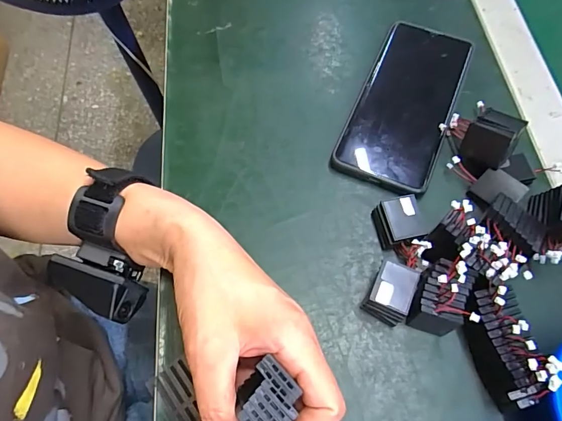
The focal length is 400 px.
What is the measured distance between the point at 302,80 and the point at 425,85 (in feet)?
0.341

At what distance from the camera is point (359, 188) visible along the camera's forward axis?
0.310m

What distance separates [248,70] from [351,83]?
3.63 inches

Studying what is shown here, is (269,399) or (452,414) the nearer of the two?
(269,399)

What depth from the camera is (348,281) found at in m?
0.282

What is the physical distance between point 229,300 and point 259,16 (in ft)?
0.971

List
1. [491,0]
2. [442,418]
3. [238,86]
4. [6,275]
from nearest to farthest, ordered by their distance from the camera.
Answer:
[442,418] → [6,275] → [238,86] → [491,0]

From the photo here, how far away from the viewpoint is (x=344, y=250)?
291 mm

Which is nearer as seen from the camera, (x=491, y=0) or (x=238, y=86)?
(x=238, y=86)

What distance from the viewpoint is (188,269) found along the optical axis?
22.1cm

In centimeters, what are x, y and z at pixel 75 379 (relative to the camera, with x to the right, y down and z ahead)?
(-18.2, 14.9, 35.3)

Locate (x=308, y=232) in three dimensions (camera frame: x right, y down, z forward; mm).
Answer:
(21, 16, 297)

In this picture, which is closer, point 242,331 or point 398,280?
point 242,331

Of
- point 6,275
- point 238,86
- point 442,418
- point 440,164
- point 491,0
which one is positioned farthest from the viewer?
point 491,0

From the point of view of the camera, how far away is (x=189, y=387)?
25.4cm

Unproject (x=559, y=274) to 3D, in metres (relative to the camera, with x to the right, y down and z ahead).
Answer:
(0.197, 0.045, 0.283)

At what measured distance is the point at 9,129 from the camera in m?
0.294

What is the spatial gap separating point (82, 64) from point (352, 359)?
1342mm

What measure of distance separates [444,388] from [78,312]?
13.55 inches

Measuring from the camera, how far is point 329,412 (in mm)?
200

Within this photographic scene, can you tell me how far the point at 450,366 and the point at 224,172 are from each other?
0.210m

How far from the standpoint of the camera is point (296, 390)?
0.645 ft

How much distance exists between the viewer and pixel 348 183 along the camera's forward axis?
313 millimetres
